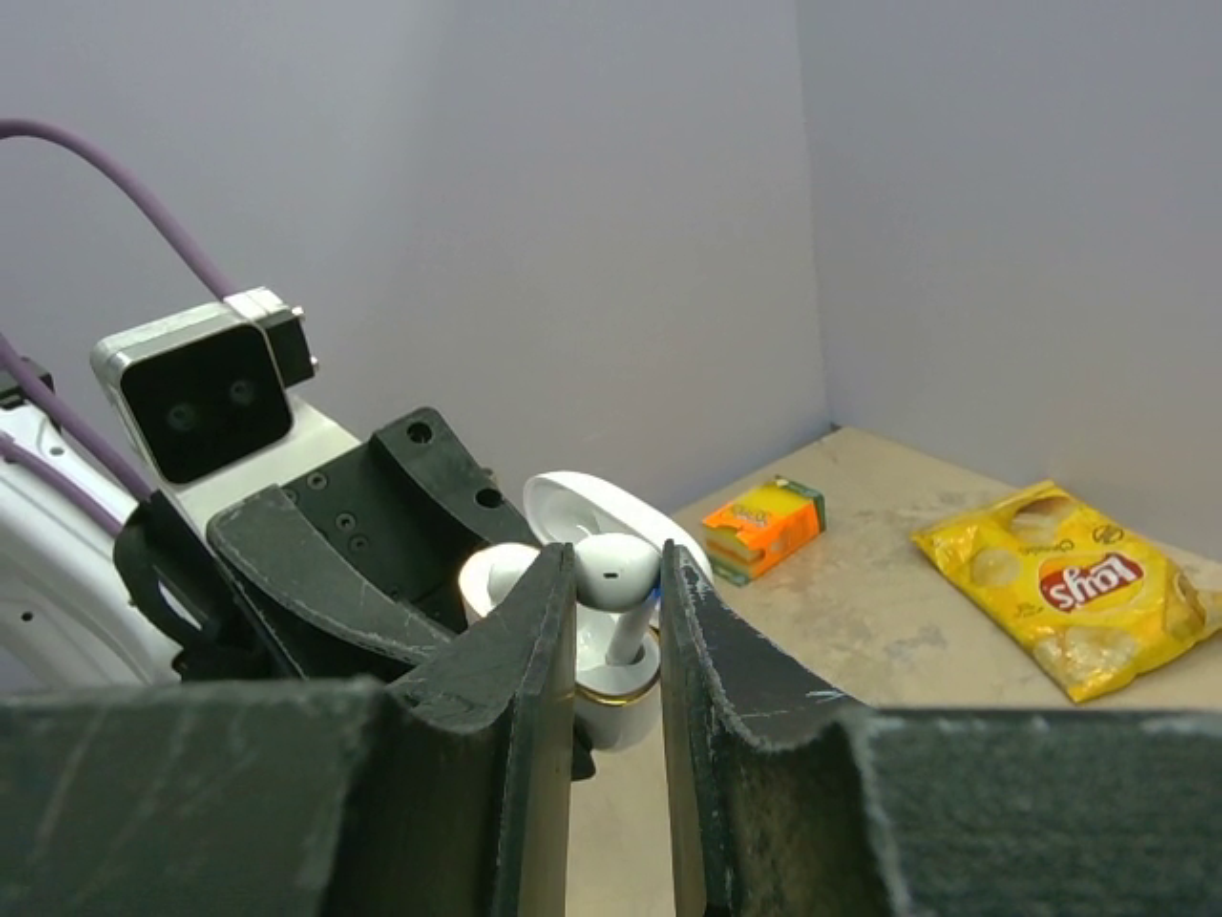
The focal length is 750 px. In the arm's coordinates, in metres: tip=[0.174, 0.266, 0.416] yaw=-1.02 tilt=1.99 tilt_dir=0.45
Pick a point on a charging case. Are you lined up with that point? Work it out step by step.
Charging case: at (566, 505)
Going straight down, the gripper lands at: (619, 560)
Error right in the picture ≈ -0.011 m
Error up in the picture ≈ 0.022 m
Picture right, in the arm's axes = (cos(yaw), sin(yaw)) = (cos(-1.02), sin(-1.02)) = (0.523, -0.852)
Picture up, in the arm's axes = (-sin(yaw), cos(yaw)) = (0.852, 0.523)
Move = error right × picture right + error up × picture up = -0.011 × (0.523, -0.852) + 0.022 × (0.852, 0.523) = (0.013, 0.021) m
Target = tip + move = (0.174, 0.266) + (0.013, 0.021) = (0.187, 0.287) m
Distance to move = √(0.013² + 0.021²) = 0.025 m
Lined up (within 0.02 m)? 0.025 ≥ 0.02, so no
